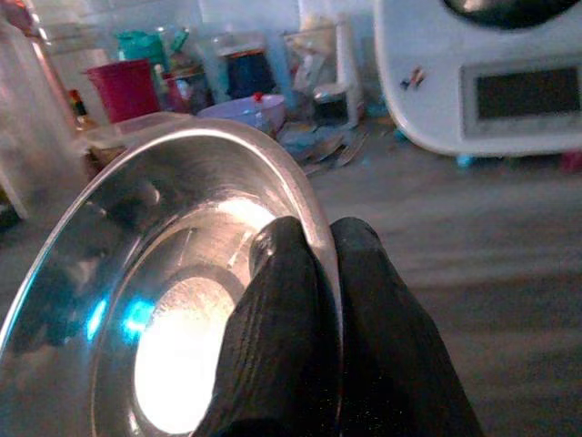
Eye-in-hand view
The distance from the camera to the bowl seen at column 164, row 299 comes out to 155 millimetres.
Of point column 421, row 332 and point column 338, row 104, the one with the larger depth is point column 338, row 104.
Point column 46, row 129 appears at a camera distance of 393 millimetres.
Of point column 506, row 325 and point column 145, row 336, the shallower in depth is point column 145, row 336.
The direct distance between the bowl seen at column 164, row 299 and point column 506, row 325 works out to 161 millimetres.
Point column 580, row 47 sits 332 millimetres from the camera.
The depth at point column 426, row 86 is 377 millimetres.
